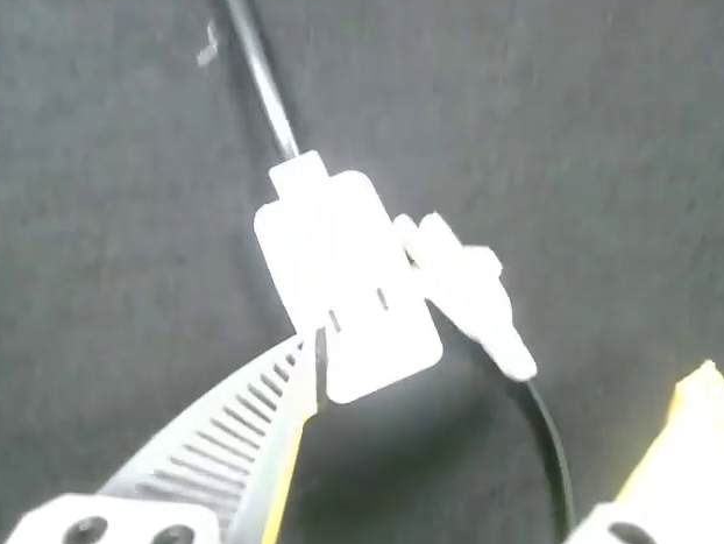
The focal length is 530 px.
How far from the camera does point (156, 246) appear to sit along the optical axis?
5.98 inches

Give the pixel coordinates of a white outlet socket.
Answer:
(341, 282)

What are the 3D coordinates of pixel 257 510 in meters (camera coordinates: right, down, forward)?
(-0.016, 0.037, 0.083)

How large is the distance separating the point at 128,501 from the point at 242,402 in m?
0.029

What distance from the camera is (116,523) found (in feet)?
0.231

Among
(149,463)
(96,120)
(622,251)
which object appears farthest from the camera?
(622,251)

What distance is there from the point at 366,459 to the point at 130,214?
0.102 meters

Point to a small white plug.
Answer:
(463,287)

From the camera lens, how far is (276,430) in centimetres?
9.6

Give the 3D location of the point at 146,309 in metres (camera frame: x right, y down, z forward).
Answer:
(-0.063, 0.011, 0.154)

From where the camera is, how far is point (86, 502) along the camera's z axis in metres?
0.073

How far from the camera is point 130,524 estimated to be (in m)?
0.071

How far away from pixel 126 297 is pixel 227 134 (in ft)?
0.182

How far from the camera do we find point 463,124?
0.163m

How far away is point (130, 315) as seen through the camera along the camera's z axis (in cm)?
15.3

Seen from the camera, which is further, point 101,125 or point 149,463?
point 101,125

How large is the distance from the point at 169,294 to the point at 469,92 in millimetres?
108

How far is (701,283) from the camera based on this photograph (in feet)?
0.603

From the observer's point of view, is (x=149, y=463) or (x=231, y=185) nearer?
(x=149, y=463)
